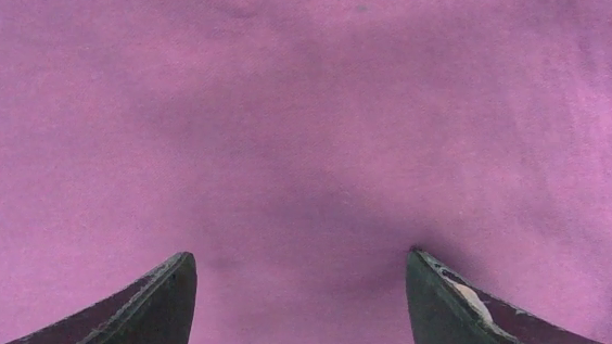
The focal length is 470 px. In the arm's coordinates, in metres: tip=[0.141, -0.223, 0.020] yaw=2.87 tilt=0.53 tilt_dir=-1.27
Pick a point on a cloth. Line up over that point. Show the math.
Cloth: pixel (293, 107)
Spot straight below the gripper: (308, 246)
Error right in the picture ≈ -0.004 m
Error up in the picture ≈ 0.047 m
Picture right, in the arm's axes = (cos(yaw), sin(yaw)) = (cos(2.87), sin(2.87)) = (-0.963, 0.268)
Picture up, in the arm's axes = (-sin(yaw), cos(yaw)) = (-0.268, -0.963)
Move = error right * picture right + error up * picture up = -0.004 * (-0.963, 0.268) + 0.047 * (-0.268, -0.963) = (-0.009, -0.046) m
Goal = tip + move = (0.141, -0.223) + (-0.009, -0.046) = (0.132, -0.269) m
Length of the move = sqrt((-0.009)^2 + (-0.046)^2) = 0.047 m
Lined up before moving (within 0.02 m)? 0.047 >= 0.02, so no
